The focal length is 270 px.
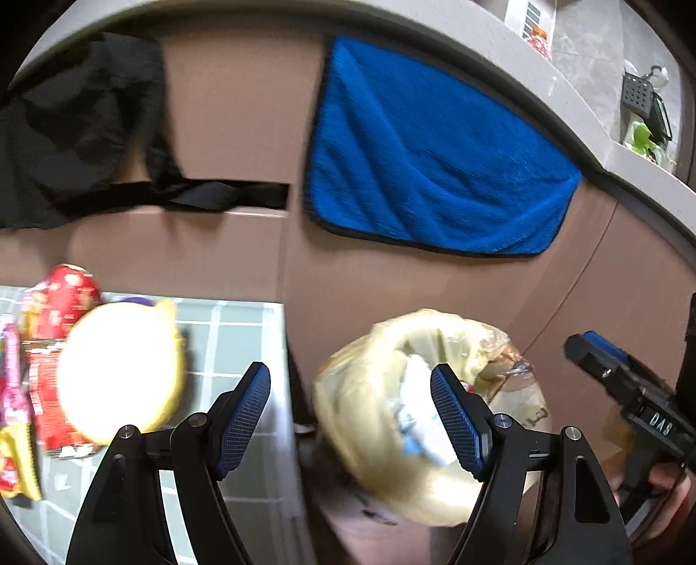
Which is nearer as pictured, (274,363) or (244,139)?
(244,139)

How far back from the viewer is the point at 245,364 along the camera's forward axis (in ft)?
0.661

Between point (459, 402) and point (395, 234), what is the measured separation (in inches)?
7.38

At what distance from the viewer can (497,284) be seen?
13.58 inches

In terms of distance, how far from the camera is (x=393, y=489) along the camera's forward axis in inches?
6.34

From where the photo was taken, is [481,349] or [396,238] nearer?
[396,238]

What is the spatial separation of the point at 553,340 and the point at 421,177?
356 millimetres

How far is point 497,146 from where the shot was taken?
20.1cm

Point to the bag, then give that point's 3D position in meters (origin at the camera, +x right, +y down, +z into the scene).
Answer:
(370, 417), at (0.016, 0.093, 0.186)

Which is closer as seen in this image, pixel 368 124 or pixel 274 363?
pixel 368 124

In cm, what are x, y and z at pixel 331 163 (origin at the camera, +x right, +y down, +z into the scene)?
(-1.4, -10.0, 18.7)

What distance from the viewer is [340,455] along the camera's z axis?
20.2cm

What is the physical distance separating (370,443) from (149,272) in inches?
10.05

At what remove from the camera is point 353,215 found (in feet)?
0.730

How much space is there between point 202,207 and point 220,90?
0.326ft

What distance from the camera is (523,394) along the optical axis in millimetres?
249

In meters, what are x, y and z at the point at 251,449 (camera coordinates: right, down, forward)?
(-0.067, 0.107, 0.152)

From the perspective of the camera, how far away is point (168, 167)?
15.5 centimetres

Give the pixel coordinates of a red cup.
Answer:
(65, 300)
